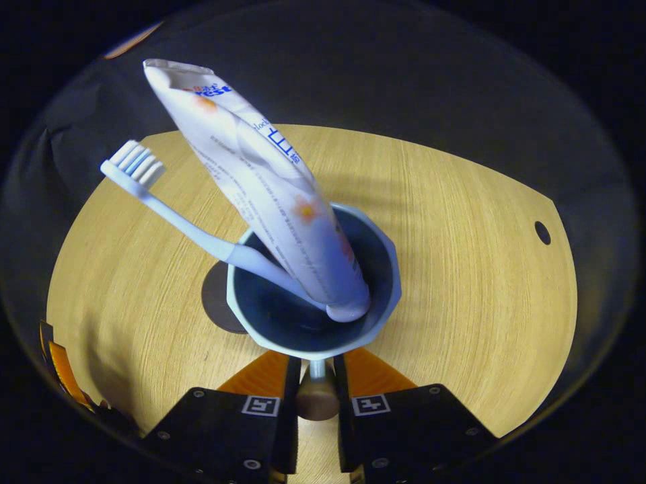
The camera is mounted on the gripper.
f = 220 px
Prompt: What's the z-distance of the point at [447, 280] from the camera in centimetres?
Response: Roughly 20.0cm

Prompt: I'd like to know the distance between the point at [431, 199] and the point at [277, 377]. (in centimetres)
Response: Roughly 27.3cm

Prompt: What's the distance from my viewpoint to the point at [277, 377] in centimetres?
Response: Roughly 8.2cm

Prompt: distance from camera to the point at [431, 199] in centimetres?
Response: Roughly 25.3cm

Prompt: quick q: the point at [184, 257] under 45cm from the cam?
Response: Yes

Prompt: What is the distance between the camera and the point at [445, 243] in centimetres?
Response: Roughly 22.1cm

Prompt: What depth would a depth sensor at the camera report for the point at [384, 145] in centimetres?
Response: Roughly 31.0cm

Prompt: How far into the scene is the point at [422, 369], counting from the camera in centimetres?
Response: Roughly 15.8cm

